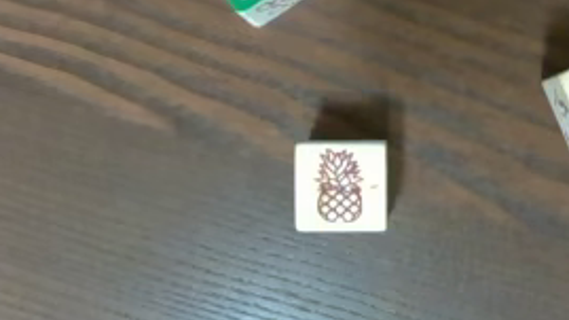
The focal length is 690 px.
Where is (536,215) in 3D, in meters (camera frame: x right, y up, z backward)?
(0.094, -0.021, -0.248)

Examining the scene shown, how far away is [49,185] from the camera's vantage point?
0.278 metres

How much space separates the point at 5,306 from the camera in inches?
11.14

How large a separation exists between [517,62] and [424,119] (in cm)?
4.1

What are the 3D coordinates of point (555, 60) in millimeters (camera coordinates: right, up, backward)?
(101, 37, -245)

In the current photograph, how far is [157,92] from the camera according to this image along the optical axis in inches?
10.64

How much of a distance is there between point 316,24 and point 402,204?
0.075 meters

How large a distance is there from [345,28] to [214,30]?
5.0 cm

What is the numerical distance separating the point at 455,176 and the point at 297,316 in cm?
8.0

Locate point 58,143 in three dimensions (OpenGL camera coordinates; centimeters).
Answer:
(-8.4, 0.7, -27.7)

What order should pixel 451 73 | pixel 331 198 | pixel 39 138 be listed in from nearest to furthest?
pixel 331 198, pixel 451 73, pixel 39 138

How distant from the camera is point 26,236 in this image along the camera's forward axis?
0.281 metres

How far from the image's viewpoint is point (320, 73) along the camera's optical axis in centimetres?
26.0

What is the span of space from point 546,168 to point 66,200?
7.16 inches

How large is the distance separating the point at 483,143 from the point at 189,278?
0.400 ft

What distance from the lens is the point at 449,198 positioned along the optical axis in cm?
25.3

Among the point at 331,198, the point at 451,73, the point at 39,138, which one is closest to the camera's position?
the point at 331,198

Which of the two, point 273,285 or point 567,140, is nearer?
point 567,140

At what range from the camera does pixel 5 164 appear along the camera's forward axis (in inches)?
11.07

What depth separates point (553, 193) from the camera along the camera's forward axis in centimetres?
24.6

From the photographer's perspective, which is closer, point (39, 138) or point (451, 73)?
point (451, 73)

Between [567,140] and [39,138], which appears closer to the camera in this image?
[567,140]

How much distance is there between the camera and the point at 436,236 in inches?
10.01
